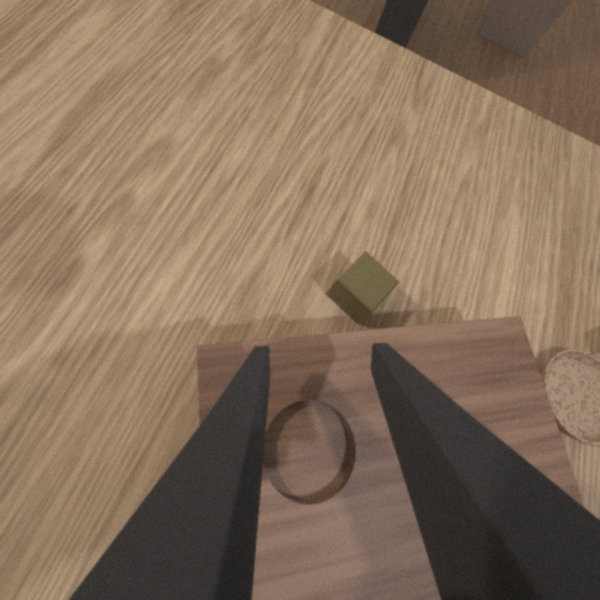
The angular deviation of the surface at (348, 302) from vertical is 0 deg.
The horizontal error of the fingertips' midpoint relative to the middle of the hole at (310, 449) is 1.5 in.
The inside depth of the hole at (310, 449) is 0.3 in.
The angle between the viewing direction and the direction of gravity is 22 deg.
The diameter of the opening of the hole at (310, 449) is 1.8 in.
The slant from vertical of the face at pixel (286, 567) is 90 deg.
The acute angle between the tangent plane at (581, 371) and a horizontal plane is 1 deg.
